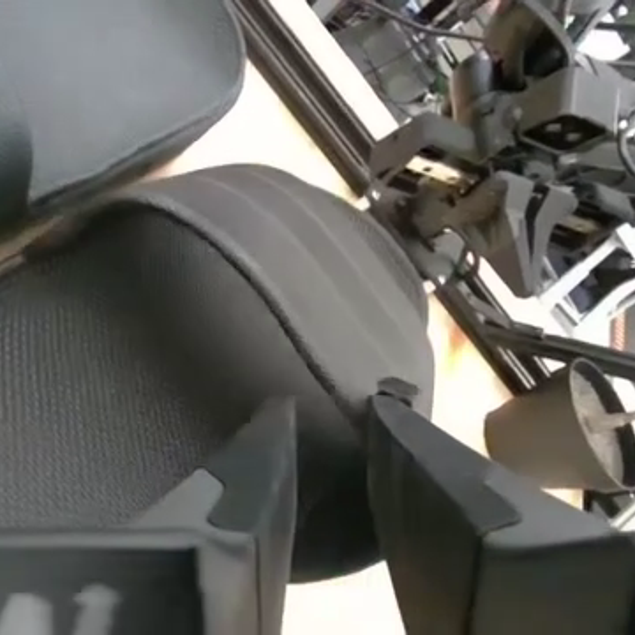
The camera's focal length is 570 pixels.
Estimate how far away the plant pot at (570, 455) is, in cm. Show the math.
Actual size ≈ 9.7 cm
Edges: (532, 389), (590, 488)
Size in pixels = √((590 - 532)² + (488 - 389)²) = 115 px
Distance from the camera = focal length · actual size / size in pixels = 570 · 9.7 / 115 = 48.1 cm
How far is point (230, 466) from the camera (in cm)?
7.4
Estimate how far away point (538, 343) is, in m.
0.588
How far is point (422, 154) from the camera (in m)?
0.383
